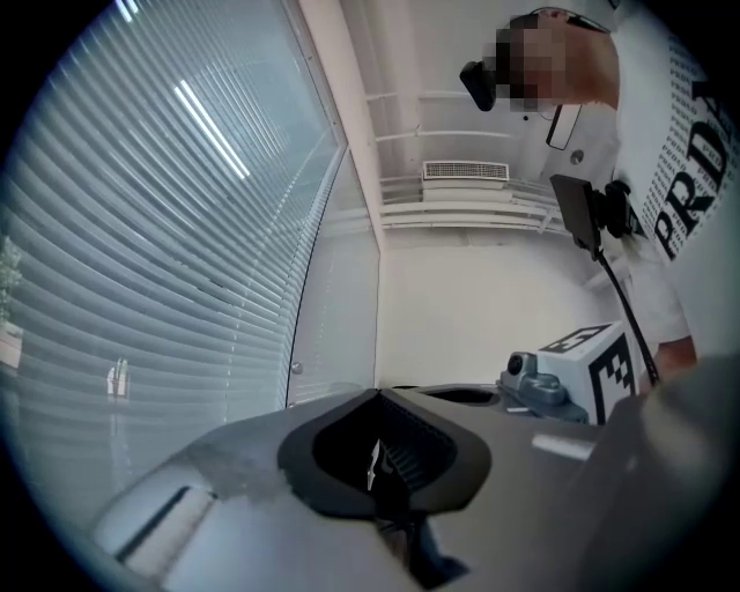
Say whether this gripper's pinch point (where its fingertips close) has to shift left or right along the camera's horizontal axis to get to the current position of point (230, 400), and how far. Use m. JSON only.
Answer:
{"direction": "left", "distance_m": 0.268}

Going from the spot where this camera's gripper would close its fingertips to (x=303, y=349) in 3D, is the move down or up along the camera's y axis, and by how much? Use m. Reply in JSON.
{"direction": "down", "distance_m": 0.100}

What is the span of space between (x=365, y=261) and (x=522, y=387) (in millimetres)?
1266

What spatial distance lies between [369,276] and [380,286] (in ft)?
1.453

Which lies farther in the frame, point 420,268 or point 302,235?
point 420,268

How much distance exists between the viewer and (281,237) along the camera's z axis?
1.329 feet

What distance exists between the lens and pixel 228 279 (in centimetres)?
26.2

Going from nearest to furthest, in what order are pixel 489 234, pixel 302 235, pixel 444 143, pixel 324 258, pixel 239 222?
pixel 239 222 → pixel 302 235 → pixel 324 258 → pixel 444 143 → pixel 489 234

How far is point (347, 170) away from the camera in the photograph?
84.4 centimetres

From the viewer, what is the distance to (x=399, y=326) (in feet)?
5.442

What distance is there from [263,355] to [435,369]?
151.9 centimetres

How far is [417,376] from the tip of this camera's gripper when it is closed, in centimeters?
159.3

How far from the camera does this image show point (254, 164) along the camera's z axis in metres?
0.287

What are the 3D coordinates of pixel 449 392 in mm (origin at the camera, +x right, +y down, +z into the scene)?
(65, 83, 134)

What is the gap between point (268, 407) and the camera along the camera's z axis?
1.063ft

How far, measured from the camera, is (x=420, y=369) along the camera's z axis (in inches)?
59.64

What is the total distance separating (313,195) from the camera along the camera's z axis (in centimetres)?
54.6

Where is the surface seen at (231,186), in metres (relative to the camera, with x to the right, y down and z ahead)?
(-0.270, -0.211, 0.245)

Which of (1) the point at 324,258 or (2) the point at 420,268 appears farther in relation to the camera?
(2) the point at 420,268

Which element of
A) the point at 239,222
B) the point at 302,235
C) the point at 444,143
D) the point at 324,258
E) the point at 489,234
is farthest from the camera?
the point at 489,234

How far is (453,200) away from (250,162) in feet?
5.801

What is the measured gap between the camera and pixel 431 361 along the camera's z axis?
1527 millimetres

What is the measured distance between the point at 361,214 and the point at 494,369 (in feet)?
5.958

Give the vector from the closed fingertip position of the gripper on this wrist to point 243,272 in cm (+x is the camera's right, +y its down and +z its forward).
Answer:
(-26.6, -10.3, 18.6)

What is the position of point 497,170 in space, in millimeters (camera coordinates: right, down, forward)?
(1161, -1193, 1220)

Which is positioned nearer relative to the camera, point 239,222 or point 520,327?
point 239,222

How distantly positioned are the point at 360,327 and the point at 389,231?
4.637ft
